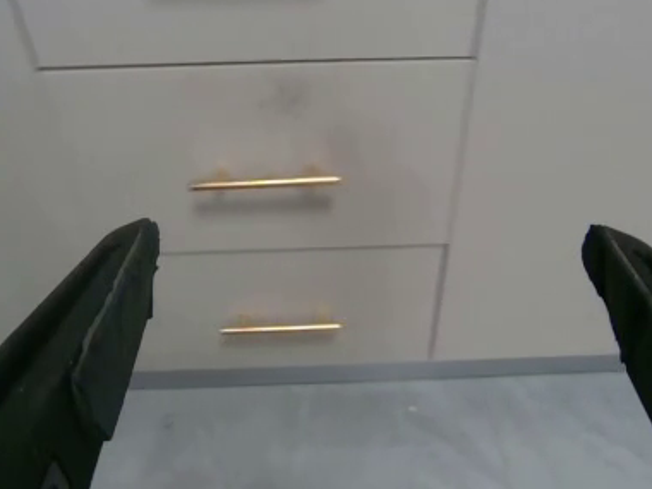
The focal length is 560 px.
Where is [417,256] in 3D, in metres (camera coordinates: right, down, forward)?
(0.114, 0.014, 0.698)

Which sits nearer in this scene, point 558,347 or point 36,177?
point 36,177

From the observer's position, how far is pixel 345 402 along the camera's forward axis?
818 millimetres

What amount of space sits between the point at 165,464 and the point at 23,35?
1.819 ft

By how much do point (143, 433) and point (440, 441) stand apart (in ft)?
1.372

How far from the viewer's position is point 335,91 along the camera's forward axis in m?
0.544

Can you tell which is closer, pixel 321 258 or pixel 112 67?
pixel 112 67

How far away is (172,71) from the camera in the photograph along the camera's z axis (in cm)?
52.8

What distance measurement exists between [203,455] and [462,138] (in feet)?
1.777

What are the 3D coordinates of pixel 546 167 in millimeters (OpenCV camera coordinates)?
(240, -85, 610)

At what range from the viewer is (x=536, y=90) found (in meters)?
0.548

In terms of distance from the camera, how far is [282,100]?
0.550m

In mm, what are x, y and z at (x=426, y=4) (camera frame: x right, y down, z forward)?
(88, -210, 491)

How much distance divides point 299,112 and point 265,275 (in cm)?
23.7

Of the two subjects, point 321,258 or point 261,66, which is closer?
point 261,66

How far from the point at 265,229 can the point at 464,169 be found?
237 millimetres

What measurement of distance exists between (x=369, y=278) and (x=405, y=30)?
0.323 m

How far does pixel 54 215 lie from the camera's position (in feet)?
2.115

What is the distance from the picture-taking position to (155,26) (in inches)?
19.66

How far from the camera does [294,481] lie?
741 millimetres

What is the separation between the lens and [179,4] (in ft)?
1.598
